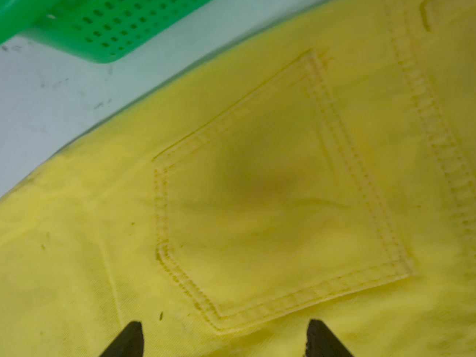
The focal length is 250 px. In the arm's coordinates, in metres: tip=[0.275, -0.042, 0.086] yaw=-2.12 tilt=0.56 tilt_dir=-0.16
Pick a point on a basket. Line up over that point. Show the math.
Basket: at (95, 19)
Where the gripper would land: (243, 284)
Offset right in the picture ≈ -0.075 m
Offset up in the picture ≈ 0.144 m
Picture right, in the arm's axes = (cos(yaw), sin(yaw)) = (cos(-2.12), sin(-2.12)) = (-0.522, -0.853)
Picture up, in the arm's axes = (-sin(yaw), cos(yaw)) = (0.853, -0.522)
Move = offset right × picture right + offset up × picture up = -0.075 × (-0.522, -0.853) + 0.144 × (0.853, -0.522) = (0.162, -0.011) m
Goal = tip + move = (0.275, -0.042) + (0.162, -0.011) = (0.437, -0.053) m
Distance to move = √(0.162² + (-0.011)²) = 0.162 m
Lined up to begin with (within 0.02 m)? 0.162 ≥ 0.02, so no
